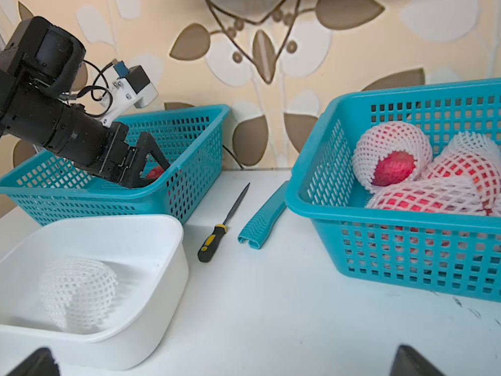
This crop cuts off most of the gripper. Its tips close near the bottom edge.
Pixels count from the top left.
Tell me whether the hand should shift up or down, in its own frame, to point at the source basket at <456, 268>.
down
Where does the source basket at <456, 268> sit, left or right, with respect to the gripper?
right
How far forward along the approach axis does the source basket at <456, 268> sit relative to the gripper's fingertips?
15.3 cm
